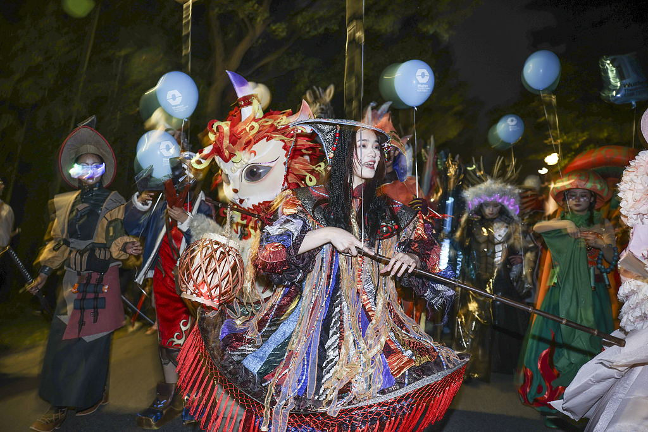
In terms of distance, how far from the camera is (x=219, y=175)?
119 inches

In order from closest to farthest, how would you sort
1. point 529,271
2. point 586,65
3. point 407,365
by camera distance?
point 407,365 → point 586,65 → point 529,271

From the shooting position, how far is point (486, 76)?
3369mm

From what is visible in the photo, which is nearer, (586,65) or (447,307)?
(447,307)

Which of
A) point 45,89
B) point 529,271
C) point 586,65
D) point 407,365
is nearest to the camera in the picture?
point 407,365

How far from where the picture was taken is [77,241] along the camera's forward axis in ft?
8.86

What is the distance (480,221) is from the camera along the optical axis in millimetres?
4023

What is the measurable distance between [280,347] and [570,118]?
2605 millimetres

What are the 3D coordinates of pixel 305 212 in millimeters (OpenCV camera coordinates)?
(-76, -16, 1911)

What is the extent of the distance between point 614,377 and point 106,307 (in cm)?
272

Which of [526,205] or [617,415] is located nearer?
[617,415]

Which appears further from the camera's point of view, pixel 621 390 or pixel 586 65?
pixel 586 65

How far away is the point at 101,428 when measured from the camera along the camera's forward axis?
2.60 meters

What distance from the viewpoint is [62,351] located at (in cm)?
268

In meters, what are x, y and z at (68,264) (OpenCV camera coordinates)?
(-1.53, 0.29, 2.69)

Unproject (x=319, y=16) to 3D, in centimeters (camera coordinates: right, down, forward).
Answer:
(-3, -127, 286)

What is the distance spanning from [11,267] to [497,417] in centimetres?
307

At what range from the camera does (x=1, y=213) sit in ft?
7.89

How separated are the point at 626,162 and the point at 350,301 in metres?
2.17

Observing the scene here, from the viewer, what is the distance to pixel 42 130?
2439 mm

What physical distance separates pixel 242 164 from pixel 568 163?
7.62 ft

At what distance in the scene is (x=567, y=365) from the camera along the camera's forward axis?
3107 mm

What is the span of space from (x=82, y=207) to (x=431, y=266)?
206 cm
